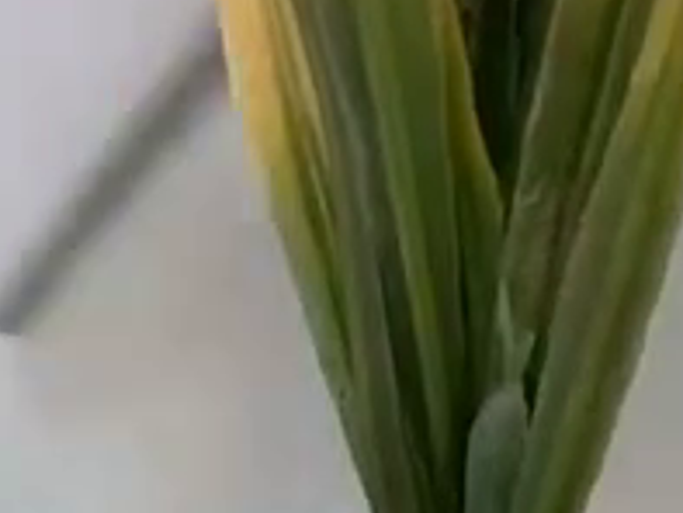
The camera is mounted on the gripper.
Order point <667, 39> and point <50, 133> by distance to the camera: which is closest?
Point <667, 39>
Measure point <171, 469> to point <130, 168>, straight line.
4.9 centimeters
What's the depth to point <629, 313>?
8.3 centimeters
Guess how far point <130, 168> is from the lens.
18.0 centimeters
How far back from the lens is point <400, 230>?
8.4 centimeters
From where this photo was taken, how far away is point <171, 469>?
18.3 centimeters
